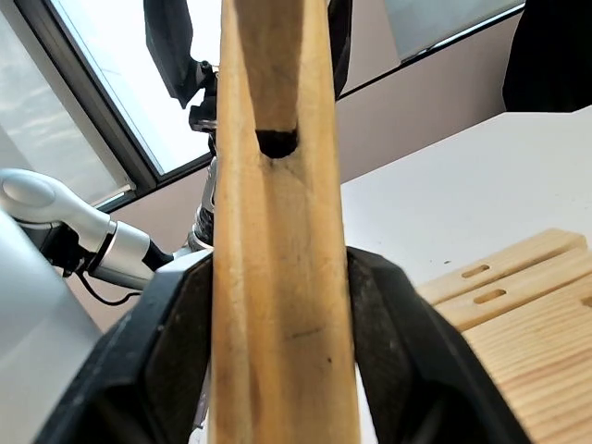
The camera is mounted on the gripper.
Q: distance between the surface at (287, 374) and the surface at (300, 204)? 47 mm
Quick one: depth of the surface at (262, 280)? 79 mm
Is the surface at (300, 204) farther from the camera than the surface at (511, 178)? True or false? false
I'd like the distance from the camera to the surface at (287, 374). 76 mm
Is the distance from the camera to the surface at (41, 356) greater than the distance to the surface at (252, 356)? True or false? true
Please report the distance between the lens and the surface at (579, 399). 173 mm
